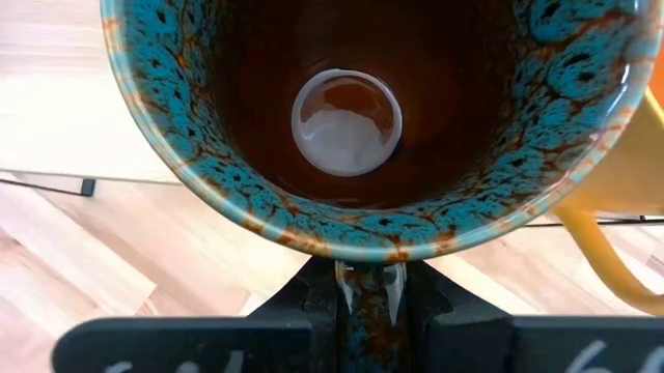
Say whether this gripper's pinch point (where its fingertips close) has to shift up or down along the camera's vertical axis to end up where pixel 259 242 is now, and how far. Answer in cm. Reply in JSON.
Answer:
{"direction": "down", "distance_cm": 3.2}

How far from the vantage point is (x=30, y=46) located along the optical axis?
0.196m

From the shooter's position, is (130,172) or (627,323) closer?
(627,323)

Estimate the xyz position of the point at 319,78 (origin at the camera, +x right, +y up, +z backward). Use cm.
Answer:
(-0.5, 5.4, -16.4)

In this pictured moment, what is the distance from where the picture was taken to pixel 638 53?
6.4 cm

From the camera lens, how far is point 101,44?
197 mm

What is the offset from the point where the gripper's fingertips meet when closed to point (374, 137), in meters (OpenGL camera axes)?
(0.011, 0.044, -0.057)

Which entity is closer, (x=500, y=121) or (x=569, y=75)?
(x=569, y=75)

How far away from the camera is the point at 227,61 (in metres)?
0.110

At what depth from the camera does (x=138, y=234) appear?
1.070ft

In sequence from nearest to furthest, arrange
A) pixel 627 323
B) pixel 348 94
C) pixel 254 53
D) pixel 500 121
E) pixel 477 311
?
pixel 627 323
pixel 477 311
pixel 500 121
pixel 254 53
pixel 348 94

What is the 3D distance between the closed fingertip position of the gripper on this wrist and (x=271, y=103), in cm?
7.6

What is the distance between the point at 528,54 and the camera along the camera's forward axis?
9.0 cm

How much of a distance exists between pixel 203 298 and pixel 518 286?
0.293 metres

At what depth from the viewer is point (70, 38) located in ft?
0.646

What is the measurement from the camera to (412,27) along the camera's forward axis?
0.132 m

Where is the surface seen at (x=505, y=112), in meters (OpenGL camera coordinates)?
(0.051, 0.022, -0.096)

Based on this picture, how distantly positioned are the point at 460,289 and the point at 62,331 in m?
0.387

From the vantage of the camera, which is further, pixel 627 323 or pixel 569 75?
pixel 569 75

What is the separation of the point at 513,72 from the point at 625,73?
3.3 centimetres

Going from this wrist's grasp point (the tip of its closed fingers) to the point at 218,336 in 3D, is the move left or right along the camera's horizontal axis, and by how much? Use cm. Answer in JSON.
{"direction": "left", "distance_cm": 2.2}

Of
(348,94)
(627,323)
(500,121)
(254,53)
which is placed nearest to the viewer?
(627,323)

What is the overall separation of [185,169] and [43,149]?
18.5 centimetres

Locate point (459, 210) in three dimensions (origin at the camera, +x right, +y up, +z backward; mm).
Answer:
(27, -4, -71)

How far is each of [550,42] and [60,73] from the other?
24.0 centimetres

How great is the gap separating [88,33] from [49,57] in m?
0.026

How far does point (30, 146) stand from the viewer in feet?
0.618
